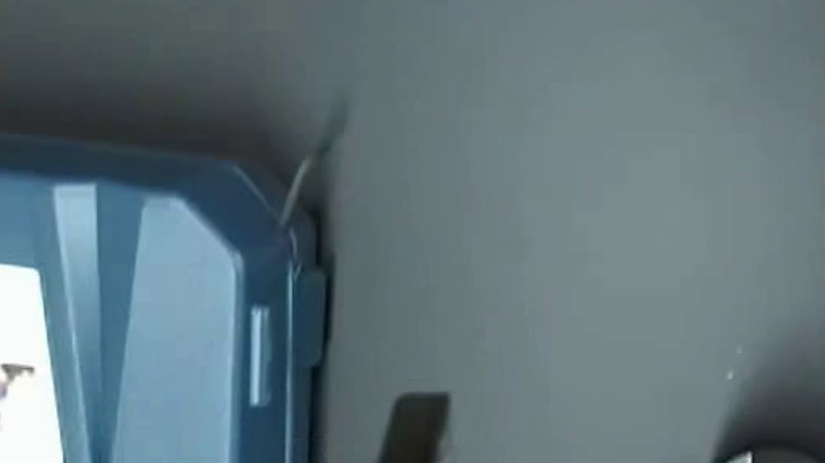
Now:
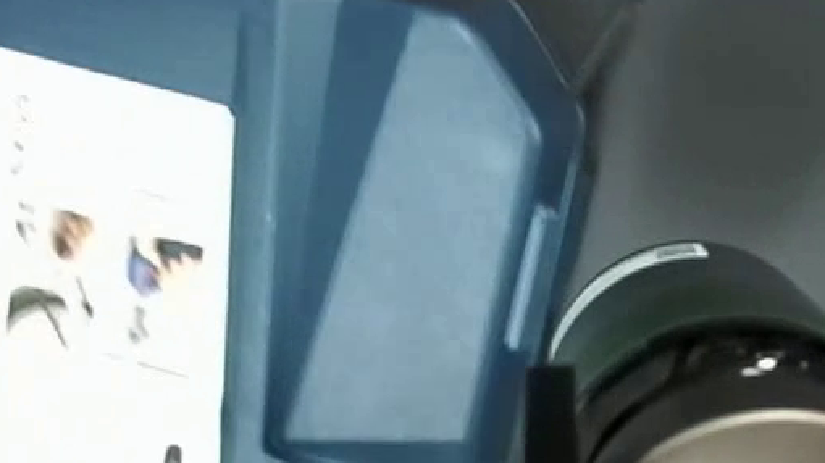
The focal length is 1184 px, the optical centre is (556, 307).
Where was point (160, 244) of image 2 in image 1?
[5, 367]
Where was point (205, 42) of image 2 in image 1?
[14, 229]
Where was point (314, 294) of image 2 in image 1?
[111, 388]
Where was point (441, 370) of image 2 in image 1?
[206, 427]
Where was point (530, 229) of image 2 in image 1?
[252, 324]
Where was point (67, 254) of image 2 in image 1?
out of view
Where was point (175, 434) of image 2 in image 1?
out of view
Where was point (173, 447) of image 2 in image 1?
out of view
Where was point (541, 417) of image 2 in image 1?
on the gripper
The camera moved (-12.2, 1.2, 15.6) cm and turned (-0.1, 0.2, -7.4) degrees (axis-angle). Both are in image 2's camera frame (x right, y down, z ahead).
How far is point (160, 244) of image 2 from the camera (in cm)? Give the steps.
Match in image 1: (5, 367)
Lens distortion: small
Corrected for the turn = (5, 367) rotated by (0.1, -0.2, 7.4) degrees = (-3, 293)
Disparity in x = -3 − 160 = -163 px
Pixels from centre = -3 − 556 = -559 px
Depth = (focal length × move right − pixels from centre × move ahead) ÷ disparity = (1184 × (-12.2) − (-559) × 15.6) ÷ (-163) = (-14444.8 − (-8720.4)) ÷ (-163) = -5724.4 ÷ (-163) = 35.1 cm
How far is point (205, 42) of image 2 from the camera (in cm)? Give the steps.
Match in image 1: (14, 229)
Lens distortion: small
Corrected for the turn = (14, 229) rotated by (0.1, -0.2, 7.4) degrees = (24, 157)
Disparity in x = 24 − 205 = -181 px
Pixels from centre = 24 − 556 = -532 px
Depth = (focal length × move right − pixels from centre × move ahead) ÷ disparity = (1184 × (-12.2) − (-532) × 15.6) ÷ (-181) = (-14444.8 − (-8299.2)) ÷ (-181) = -6145.6 ÷ (-181) = 34.0 cm
